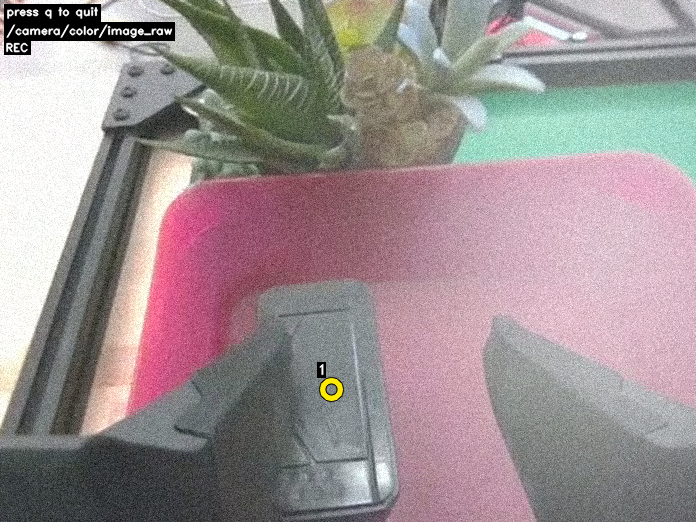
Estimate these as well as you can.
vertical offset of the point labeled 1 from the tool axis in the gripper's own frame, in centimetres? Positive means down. +1.5
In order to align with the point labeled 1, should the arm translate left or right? left
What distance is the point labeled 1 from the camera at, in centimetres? 11.8
